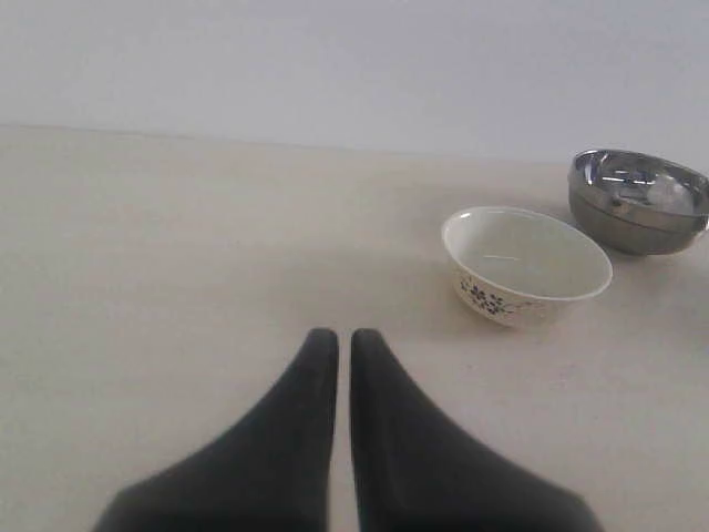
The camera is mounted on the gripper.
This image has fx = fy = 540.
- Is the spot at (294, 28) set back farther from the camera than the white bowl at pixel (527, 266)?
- yes
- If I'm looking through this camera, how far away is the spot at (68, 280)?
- 42.8 centimeters
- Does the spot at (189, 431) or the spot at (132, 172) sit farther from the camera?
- the spot at (132, 172)
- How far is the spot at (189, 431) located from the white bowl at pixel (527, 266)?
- 30.0 centimeters
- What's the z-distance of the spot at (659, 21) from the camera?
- 60.5 centimeters
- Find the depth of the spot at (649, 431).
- 34.5 centimeters
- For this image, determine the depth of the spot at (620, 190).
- 59.2 centimeters
